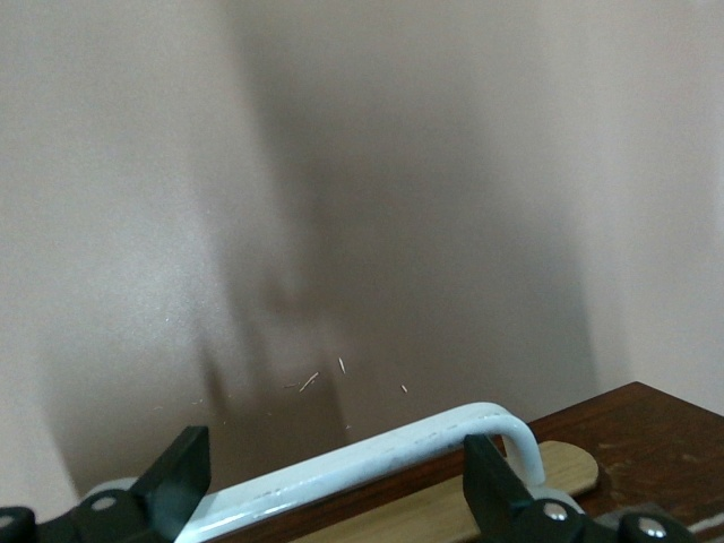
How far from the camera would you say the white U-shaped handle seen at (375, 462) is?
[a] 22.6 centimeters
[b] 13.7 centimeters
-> [b] 13.7 centimeters
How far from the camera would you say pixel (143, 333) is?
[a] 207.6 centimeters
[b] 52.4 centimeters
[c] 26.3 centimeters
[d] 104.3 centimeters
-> [c] 26.3 centimeters
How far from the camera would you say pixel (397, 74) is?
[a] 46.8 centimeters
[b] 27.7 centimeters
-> [b] 27.7 centimeters
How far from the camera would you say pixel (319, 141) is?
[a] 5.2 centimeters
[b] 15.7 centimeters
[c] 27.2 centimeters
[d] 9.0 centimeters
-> [c] 27.2 centimeters
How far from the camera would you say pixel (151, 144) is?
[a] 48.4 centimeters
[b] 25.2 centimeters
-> [b] 25.2 centimeters
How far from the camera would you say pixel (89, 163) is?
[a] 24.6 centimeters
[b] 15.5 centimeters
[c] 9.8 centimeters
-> [a] 24.6 centimeters
